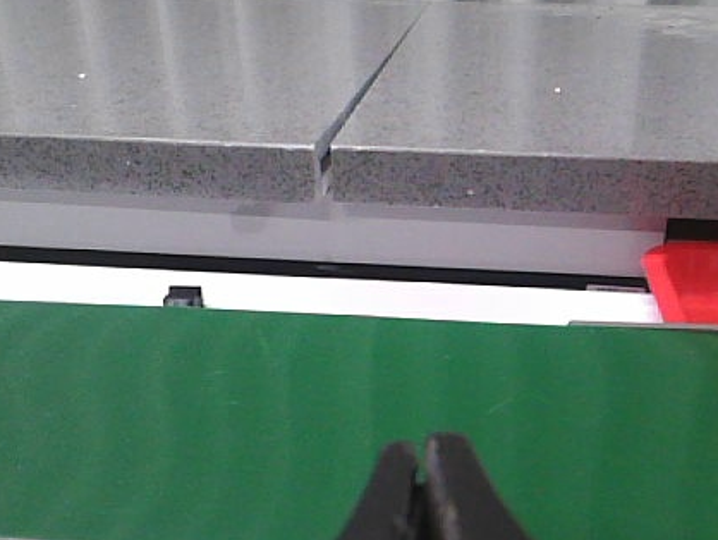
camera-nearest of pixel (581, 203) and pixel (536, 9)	pixel (581, 203)
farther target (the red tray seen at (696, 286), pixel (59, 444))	the red tray seen at (696, 286)
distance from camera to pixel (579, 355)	35.2 cm
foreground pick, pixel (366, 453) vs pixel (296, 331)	pixel (366, 453)
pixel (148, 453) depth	30.4 cm
